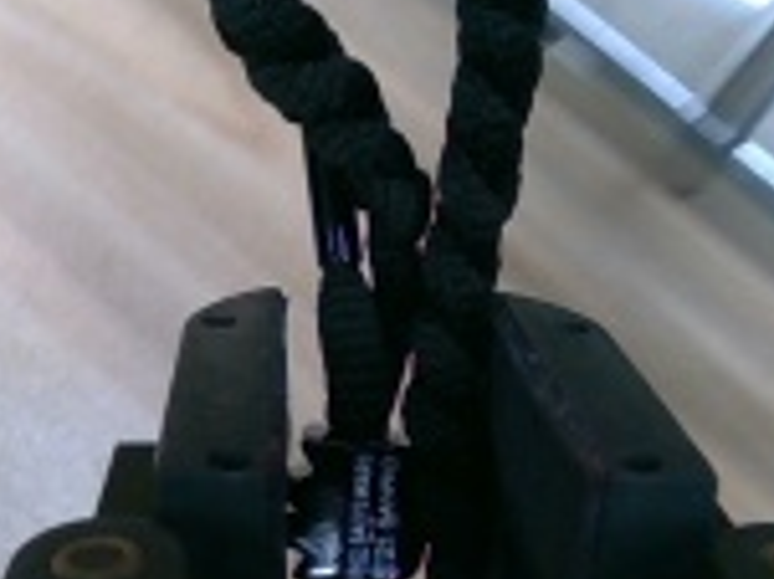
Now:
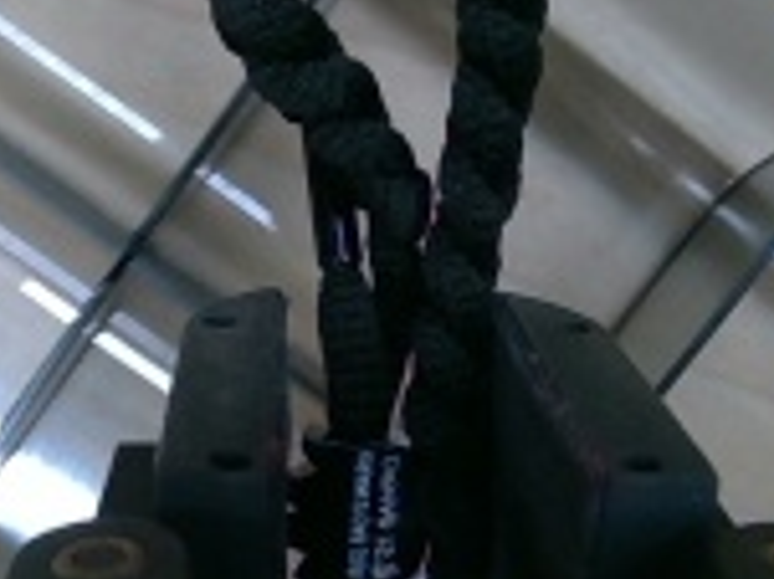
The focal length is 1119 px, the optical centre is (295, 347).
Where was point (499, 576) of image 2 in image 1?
on the gripper
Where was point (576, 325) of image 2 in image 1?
on the gripper
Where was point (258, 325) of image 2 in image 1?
on the gripper
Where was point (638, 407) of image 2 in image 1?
on the gripper
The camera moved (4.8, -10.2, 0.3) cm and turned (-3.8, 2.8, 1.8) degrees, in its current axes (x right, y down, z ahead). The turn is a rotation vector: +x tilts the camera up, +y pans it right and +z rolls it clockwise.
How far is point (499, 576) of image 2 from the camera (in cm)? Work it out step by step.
In image 1: it moves with the camera, so can't triangulate
Depth by eye: about 9.4 cm
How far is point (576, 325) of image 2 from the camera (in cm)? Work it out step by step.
In image 1: it moves with the camera, so can't triangulate
Depth by eye: about 9.5 cm
